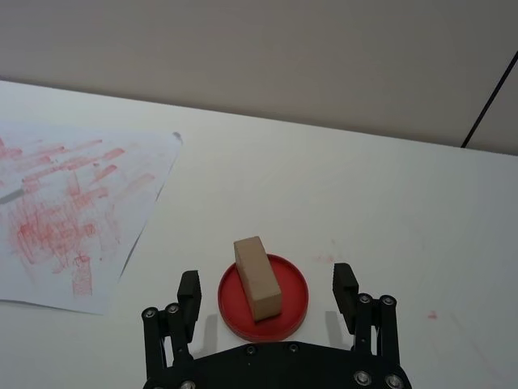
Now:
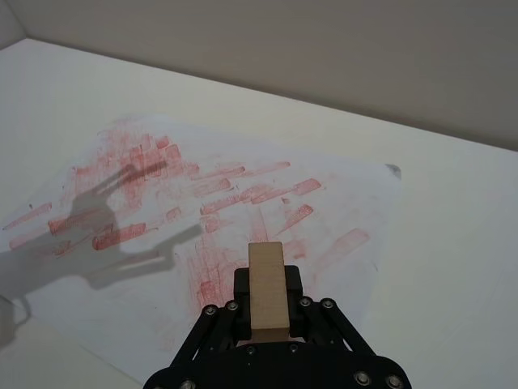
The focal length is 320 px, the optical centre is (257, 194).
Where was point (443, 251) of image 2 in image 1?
[202, 178]
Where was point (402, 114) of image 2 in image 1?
[189, 101]
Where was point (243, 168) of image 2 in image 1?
[62, 148]
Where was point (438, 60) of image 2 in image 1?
[196, 60]
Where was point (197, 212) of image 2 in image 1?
[19, 181]
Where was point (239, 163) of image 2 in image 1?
[59, 144]
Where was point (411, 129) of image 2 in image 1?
[194, 110]
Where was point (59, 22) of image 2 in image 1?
out of view
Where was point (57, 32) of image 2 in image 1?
out of view
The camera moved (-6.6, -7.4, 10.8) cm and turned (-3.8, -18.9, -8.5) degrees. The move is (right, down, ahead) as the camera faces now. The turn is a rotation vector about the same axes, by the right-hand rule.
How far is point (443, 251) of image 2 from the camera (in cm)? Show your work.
Match in image 1: (202, 178)
Lens distortion: small
Without the rotation = (202, 178) rotated by (3.8, 18.9, 8.5) degrees = (313, 156)
Disparity in x = 313 − 443 = -130 px
Pixels from centre = 313 − 257 = 56 px
Depth = (focal length × move right − pixels from centre × move ahead) / disparity = (320 × (-6.6) − 56 × 10.8) / (-130) = (-2112 − 604.8) / (-130) = -2716.8 / (-130) = 20.9 cm
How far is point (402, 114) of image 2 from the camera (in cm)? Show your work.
Match in image 1: (189, 101)
Lens distortion: small
Without the rotation = (189, 101) rotated by (3.8, 18.9, 8.5) degrees = (311, 77)
Disparity in x = 311 − 402 = -91 px
Pixels from centre = 311 − 257 = 54 px
Depth = (focal length × move right − pixels from centre × move ahead) / disparity = (320 × (-6.6) − 54 × 10.8) / (-91) = (-2112 − 583.2) / (-91) = -2695.2 / (-91) = 29.6 cm
